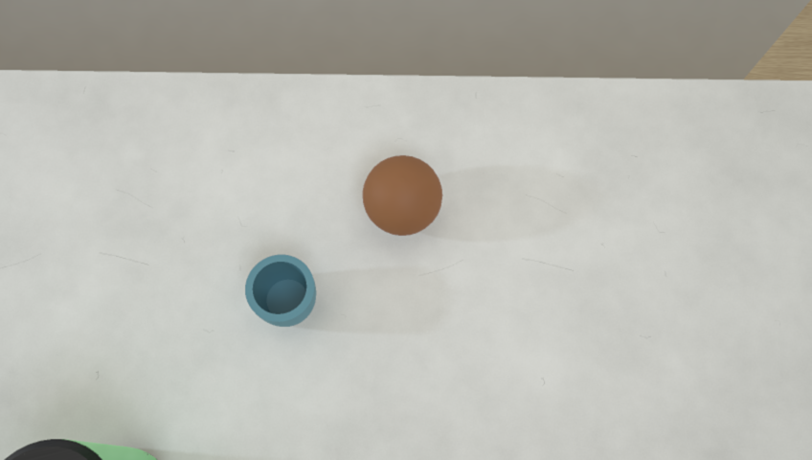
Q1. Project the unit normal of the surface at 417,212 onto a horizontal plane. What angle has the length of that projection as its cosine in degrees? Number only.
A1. 39

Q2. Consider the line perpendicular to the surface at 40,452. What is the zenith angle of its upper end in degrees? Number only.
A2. 1

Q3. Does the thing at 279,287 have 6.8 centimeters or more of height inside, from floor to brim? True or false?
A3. False

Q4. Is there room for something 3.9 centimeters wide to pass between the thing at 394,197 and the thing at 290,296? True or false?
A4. True

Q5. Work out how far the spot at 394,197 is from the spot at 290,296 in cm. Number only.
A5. 10.4

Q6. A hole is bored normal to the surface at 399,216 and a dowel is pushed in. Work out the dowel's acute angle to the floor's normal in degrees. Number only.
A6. 52

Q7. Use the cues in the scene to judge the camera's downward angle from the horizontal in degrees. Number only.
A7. 71

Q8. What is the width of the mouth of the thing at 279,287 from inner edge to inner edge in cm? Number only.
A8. 3.6

